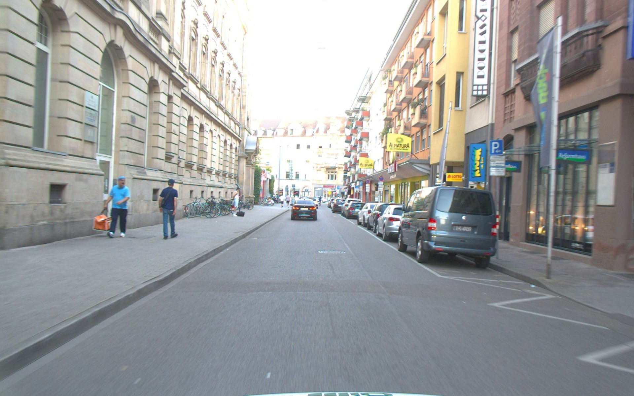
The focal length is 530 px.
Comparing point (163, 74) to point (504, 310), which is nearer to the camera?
point (504, 310)

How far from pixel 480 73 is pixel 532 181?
6739 mm

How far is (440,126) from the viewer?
30.3 metres

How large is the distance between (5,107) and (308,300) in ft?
26.3

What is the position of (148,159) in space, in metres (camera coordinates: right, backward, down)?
(-7.41, -22.71, -1.44)

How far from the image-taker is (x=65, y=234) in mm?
13700

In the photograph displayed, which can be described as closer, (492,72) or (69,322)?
(69,322)

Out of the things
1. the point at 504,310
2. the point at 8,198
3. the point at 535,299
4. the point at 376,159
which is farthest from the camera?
the point at 376,159

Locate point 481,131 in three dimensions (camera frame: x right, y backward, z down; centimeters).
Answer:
(739, -2472, -280)

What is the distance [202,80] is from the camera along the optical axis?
120 feet

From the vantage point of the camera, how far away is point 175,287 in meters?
9.26

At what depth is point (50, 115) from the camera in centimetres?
1422

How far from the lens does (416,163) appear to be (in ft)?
114

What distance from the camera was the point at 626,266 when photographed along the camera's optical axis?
42.7 ft

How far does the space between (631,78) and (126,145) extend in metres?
15.8

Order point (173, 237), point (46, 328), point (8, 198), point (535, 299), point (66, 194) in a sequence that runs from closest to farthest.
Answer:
point (46, 328) → point (535, 299) → point (8, 198) → point (66, 194) → point (173, 237)

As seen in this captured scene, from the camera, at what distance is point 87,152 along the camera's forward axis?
51.2 feet

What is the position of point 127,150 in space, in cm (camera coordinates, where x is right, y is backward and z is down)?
(-695, -1904, -149)

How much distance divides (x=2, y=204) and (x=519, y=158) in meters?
16.1

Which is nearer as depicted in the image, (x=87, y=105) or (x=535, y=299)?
(x=535, y=299)

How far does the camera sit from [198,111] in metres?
34.4

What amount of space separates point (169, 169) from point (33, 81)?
13.3 metres

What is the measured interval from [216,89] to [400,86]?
595 inches
